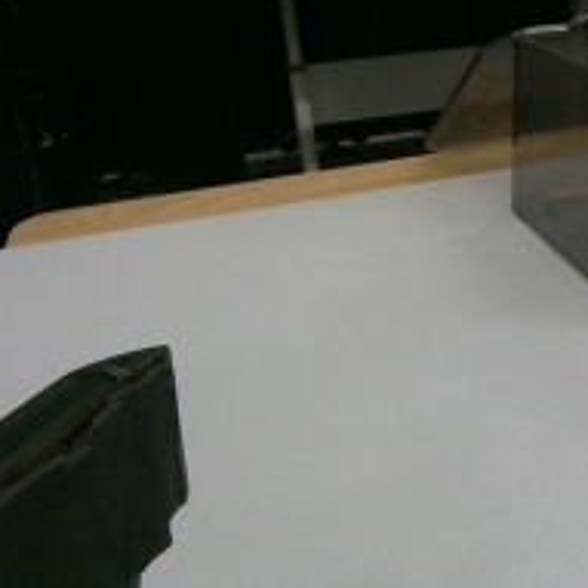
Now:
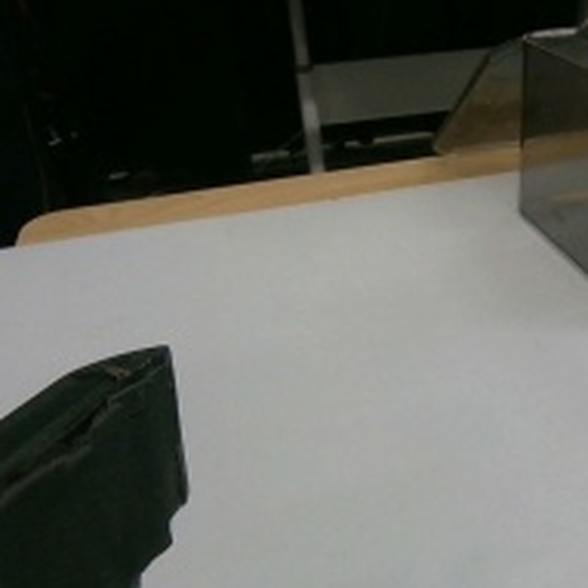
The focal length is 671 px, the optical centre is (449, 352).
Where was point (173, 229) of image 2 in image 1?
[165, 229]
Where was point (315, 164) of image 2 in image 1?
[308, 164]
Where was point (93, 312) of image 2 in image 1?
[84, 314]
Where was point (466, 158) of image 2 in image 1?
[459, 156]
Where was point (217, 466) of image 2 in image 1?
[209, 468]
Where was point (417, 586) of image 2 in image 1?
[412, 587]
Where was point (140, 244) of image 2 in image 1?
[131, 245]
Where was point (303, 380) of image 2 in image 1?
[296, 380]
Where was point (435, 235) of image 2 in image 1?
[429, 234]
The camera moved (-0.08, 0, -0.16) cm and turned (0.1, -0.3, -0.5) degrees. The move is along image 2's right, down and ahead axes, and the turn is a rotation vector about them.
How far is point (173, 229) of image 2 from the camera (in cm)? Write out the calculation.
Same point in image 1: (165, 229)
Lens distortion: small
With the camera's turn undone = (165, 229) rotated by (-0.1, 0.3, 0.5) degrees = (170, 228)
Disparity in x = 170 - 173 = -3 px, too small to triangulate
Depth: about 39.7 cm
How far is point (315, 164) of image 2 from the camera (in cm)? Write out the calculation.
Same point in image 1: (308, 164)
Lens distortion: small
With the camera's turn undone = (308, 164) rotated by (-0.1, 0.3, 0.5) degrees = (313, 164)
Disparity in x = 313 - 315 = -2 px, too small to triangulate
Depth: about 170.5 cm
